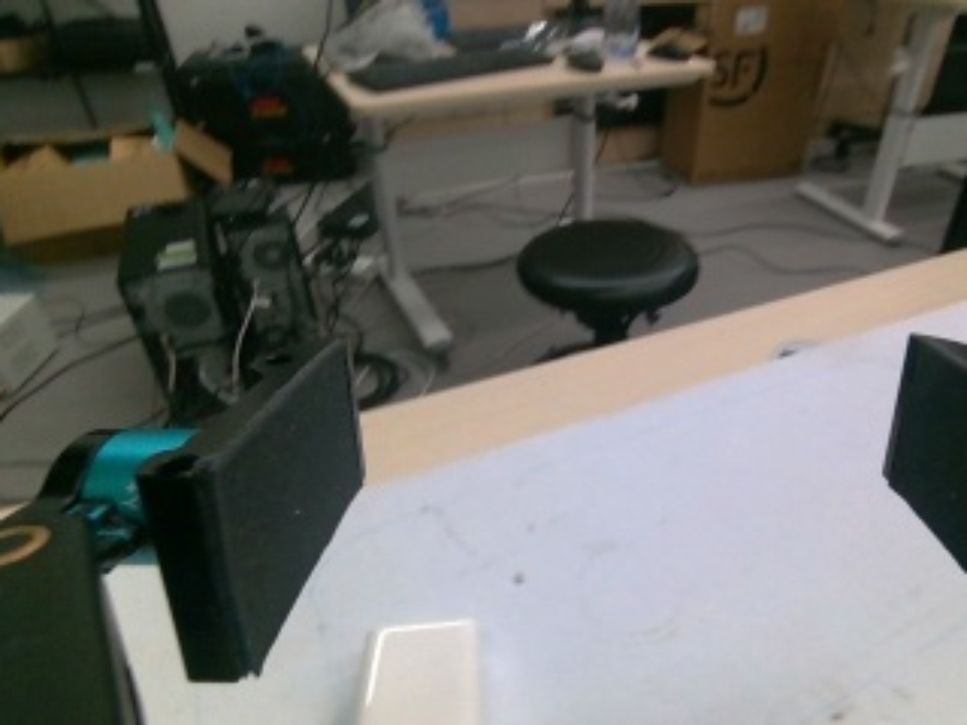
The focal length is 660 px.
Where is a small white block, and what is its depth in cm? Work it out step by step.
Position in the image: (421, 672)
Edges: (367, 672), (478, 672)
Size in the image = 478 - 367 = 111 px
Real size ~ 4.3 cm
Distance from the camera = focal length * real size / size in the image = 660 * 4.3 / 111 = 25.6 cm
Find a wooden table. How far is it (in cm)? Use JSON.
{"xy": [605, 388], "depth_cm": 46.3}
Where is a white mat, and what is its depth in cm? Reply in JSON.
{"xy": [769, 512], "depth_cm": 35.7}
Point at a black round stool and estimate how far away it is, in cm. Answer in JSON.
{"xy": [608, 270], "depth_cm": 106.2}
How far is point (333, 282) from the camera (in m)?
1.849
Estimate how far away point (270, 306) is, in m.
1.514
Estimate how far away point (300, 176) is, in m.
2.552
